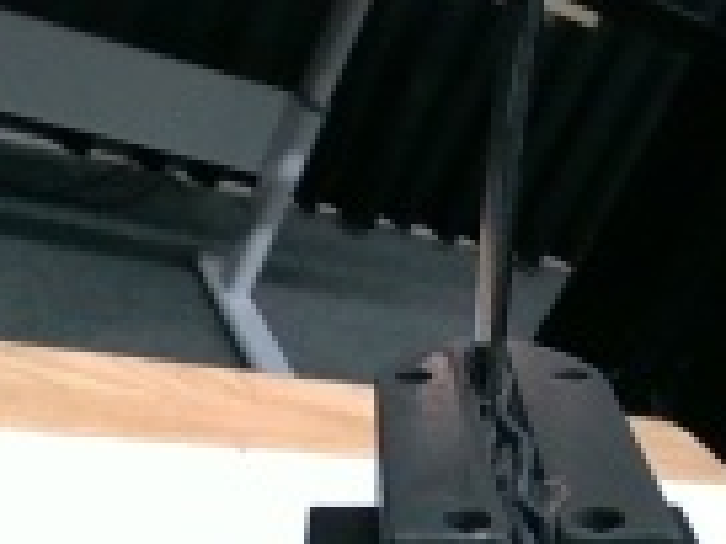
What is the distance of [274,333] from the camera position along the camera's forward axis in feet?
6.36

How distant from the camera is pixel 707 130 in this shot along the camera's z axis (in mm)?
1595

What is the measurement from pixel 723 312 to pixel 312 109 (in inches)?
27.53

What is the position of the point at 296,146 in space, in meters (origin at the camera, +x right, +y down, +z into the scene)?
(-0.104, -0.193, 1.865)

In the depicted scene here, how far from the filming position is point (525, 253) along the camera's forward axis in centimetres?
279.6

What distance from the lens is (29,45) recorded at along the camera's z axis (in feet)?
5.53

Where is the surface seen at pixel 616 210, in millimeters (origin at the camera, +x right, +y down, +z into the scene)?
(363, -84, 1677)

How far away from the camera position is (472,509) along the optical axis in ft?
0.27

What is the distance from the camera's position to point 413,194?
2.58 m

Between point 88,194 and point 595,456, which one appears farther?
point 88,194

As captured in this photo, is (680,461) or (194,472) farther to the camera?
(680,461)

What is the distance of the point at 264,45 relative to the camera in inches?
80.38

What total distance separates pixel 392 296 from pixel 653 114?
85.6 centimetres

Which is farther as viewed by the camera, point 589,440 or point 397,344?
point 397,344

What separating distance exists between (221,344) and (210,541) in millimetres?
1406

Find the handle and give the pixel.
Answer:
(515,88)

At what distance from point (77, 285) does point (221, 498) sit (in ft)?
4.61

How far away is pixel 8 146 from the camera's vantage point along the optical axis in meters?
2.16
